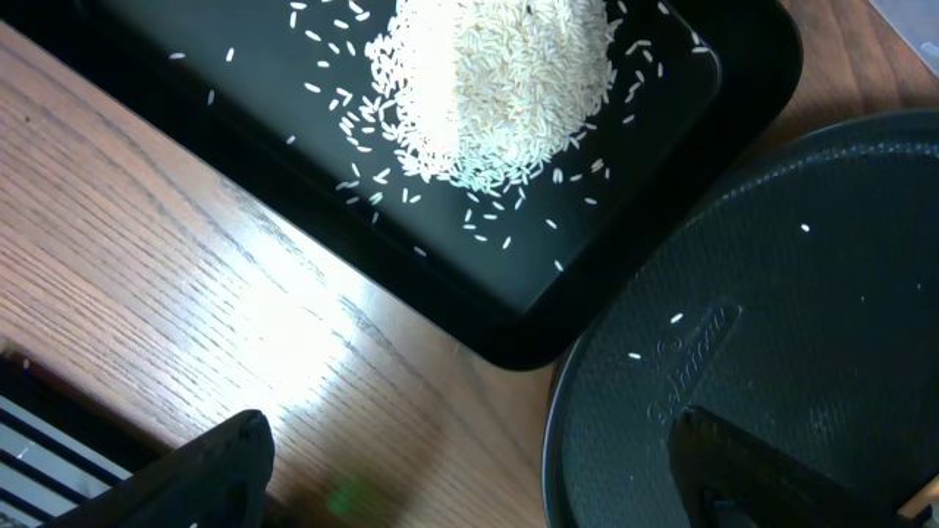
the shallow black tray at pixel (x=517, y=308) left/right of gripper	Right.
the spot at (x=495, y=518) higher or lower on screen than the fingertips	Lower.
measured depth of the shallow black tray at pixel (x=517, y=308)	250 millimetres.
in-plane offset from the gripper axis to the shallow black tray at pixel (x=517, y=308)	Right by 24 millimetres, then down by 59 millimetres.
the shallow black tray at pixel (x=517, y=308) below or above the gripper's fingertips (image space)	Above.
